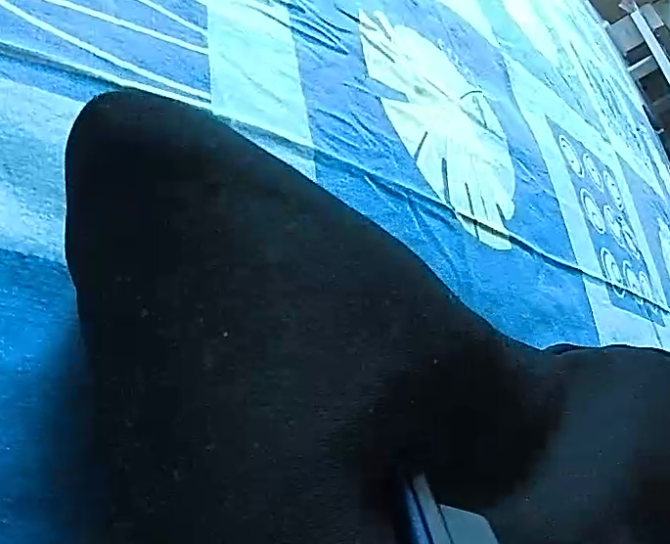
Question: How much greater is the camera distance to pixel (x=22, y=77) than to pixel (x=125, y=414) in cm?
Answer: Roughly 3.5 cm

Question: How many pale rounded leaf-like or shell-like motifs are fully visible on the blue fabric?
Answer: Just one.

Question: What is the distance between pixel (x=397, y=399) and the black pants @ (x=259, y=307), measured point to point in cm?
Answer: Roughly 3.2 cm

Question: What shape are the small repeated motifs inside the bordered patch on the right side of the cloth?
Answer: They are roundish, like small ovals or rings.

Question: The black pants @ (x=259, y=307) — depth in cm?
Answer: Roughly 9.4 cm

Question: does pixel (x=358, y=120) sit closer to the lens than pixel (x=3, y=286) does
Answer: No

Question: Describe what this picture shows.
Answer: A large piece of black fabric, which looks like clothing over a bent limb, fills much of the view. Behind it is a blue and pale patterned cloth with some wrinkles. A small part of a hard-edged object shows at the bottom, and there is some clutter in the top right corner.

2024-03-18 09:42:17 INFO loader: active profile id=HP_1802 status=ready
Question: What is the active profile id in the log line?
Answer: The active profile id is HP_1802.

